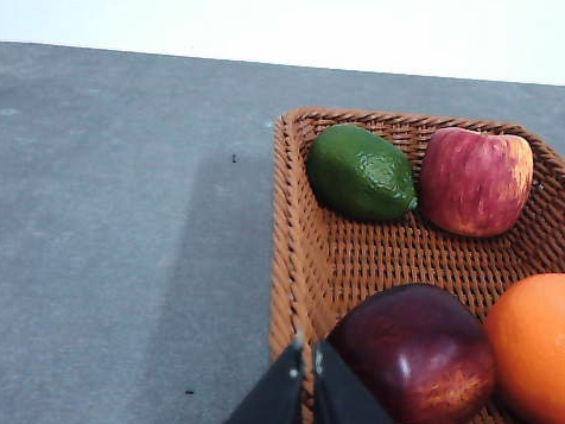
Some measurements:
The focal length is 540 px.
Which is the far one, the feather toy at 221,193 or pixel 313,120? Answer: Feather toy not visible
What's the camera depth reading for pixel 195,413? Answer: 24.7 cm
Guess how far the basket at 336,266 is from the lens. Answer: 32.8 cm
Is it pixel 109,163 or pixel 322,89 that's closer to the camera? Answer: Pixel 109,163
